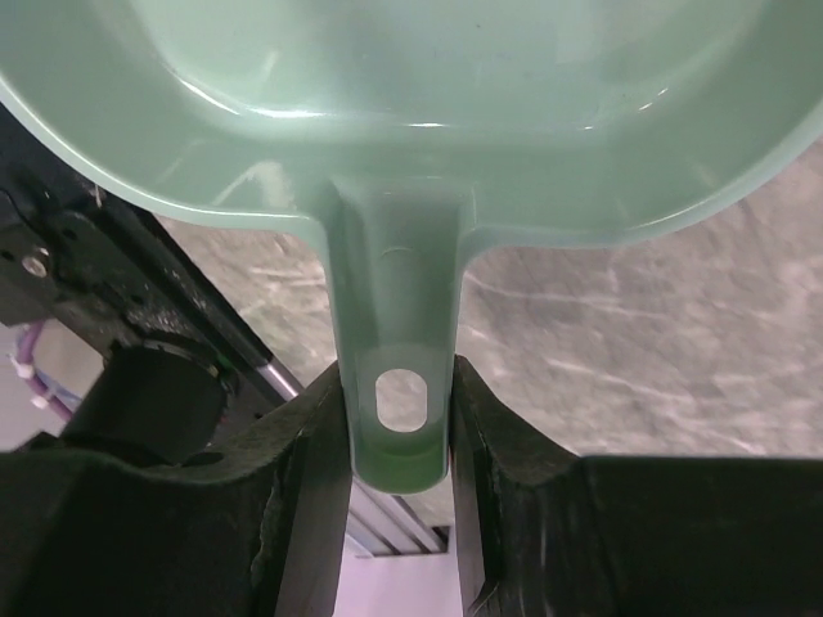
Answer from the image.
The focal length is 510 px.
### What's the camera's distance to the dustpan handle at pixel (392, 284)?
From where the picture was taken, the dustpan handle at pixel (392, 284) is about 10.2 cm away.

